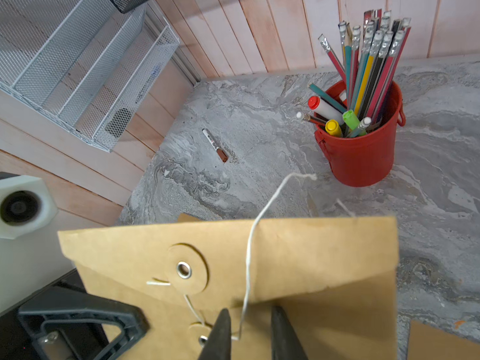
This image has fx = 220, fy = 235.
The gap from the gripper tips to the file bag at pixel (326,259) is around 4.3 cm.
